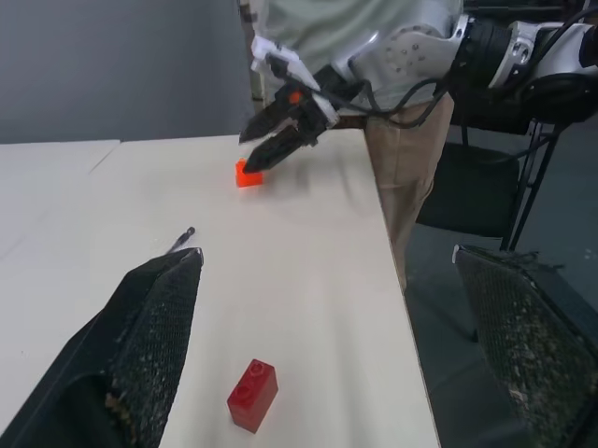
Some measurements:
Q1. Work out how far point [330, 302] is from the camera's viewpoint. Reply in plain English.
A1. The camera is 31.6 cm from point [330, 302].

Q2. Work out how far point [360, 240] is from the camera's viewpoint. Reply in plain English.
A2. The camera is 38.3 cm from point [360, 240].

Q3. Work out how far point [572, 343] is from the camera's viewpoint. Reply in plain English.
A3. The camera is 6.1 cm from point [572, 343].

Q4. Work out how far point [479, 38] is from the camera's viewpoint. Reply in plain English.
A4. The camera is 34.5 cm from point [479, 38].

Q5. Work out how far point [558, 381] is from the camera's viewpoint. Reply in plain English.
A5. The camera is 6.4 cm from point [558, 381].

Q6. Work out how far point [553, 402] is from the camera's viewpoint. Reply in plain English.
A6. The camera is 6.5 cm from point [553, 402].

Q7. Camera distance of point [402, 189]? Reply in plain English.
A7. 87.8 cm.

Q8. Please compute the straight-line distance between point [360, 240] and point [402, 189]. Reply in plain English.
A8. ~53.4 cm

